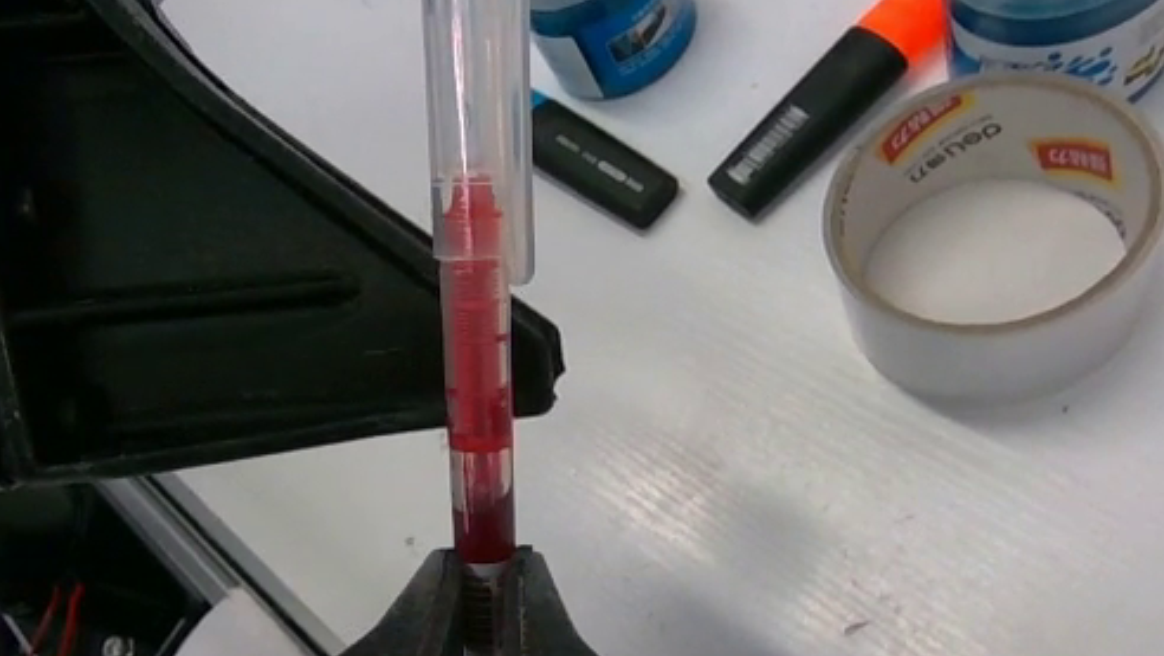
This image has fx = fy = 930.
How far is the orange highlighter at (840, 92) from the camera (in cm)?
32.4
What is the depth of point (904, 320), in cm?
24.8
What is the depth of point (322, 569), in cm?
36.1
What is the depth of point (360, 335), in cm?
14.0
